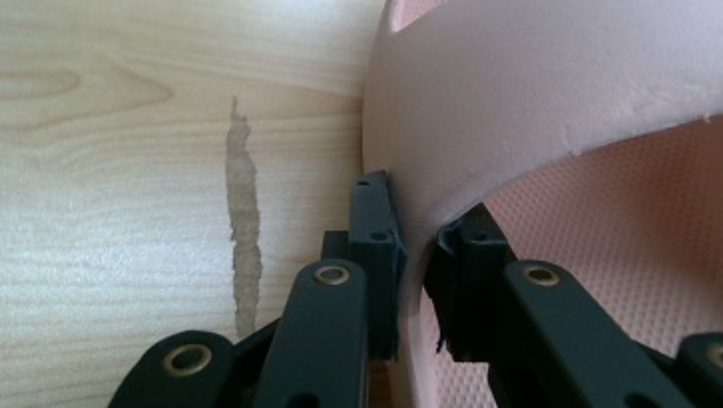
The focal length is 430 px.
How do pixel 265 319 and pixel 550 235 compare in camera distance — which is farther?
pixel 550 235

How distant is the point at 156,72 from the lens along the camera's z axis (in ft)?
0.447

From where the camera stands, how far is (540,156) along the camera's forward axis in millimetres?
77

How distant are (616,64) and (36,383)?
0.464 feet

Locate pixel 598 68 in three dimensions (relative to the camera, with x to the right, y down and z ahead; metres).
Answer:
(0.043, -0.025, 0.078)

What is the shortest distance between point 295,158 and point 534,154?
87 mm

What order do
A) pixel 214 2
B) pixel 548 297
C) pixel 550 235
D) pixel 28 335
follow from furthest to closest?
pixel 550 235 → pixel 214 2 → pixel 28 335 → pixel 548 297

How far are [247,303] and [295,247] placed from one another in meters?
0.022

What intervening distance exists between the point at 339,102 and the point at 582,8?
93mm

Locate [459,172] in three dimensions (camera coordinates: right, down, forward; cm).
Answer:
(1.9, -0.6, 8.3)

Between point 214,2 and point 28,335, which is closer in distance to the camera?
point 28,335

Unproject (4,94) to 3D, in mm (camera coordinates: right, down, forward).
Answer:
(-97, -30, 118)

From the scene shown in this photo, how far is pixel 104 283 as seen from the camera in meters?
0.113

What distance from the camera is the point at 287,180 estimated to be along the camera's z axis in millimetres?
143

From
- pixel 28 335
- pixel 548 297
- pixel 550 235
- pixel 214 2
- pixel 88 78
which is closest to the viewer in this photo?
pixel 548 297

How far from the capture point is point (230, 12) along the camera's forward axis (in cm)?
15.4

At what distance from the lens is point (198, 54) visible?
5.67 inches

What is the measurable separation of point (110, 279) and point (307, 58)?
0.099 metres

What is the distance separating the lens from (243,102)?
14.5 cm

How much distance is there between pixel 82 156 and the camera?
0.120m

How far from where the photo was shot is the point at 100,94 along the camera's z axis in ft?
0.419

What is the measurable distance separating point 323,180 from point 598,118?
0.092m

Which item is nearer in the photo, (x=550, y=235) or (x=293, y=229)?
(x=293, y=229)
